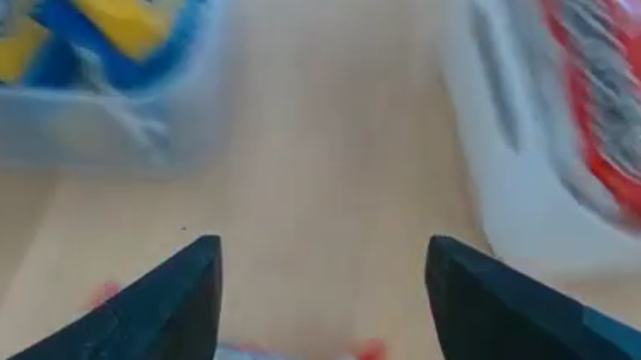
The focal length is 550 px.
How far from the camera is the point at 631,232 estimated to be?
6.05 inches

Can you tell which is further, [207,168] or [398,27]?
[398,27]

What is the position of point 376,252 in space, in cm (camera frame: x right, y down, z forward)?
(2.3, 3.0, 23.2)

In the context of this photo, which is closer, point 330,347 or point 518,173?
point 518,173

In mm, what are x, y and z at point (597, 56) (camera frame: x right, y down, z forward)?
(73, -33, 149)

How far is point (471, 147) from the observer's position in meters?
0.240

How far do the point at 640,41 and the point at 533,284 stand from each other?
93mm

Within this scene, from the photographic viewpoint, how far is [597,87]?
0.149 meters

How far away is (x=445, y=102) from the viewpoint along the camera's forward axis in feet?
0.857

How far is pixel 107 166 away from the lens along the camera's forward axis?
0.230m

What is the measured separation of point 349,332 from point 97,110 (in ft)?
0.415

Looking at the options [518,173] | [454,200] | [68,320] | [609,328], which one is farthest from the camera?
[454,200]

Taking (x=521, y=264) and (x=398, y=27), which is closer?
(x=521, y=264)

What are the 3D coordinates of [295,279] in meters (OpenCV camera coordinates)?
(-0.011, 0.041, 0.225)

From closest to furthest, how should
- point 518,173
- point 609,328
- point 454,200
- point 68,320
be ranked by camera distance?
point 609,328 → point 518,173 → point 68,320 → point 454,200

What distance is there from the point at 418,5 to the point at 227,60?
0.334 feet

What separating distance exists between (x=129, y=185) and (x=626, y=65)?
7.44 inches

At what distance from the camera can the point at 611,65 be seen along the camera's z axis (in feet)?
0.483

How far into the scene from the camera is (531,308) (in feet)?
0.252

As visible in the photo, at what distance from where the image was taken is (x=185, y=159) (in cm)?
23.7

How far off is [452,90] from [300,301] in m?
0.118

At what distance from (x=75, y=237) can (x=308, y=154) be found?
10.8cm

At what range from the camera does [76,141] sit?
205 millimetres
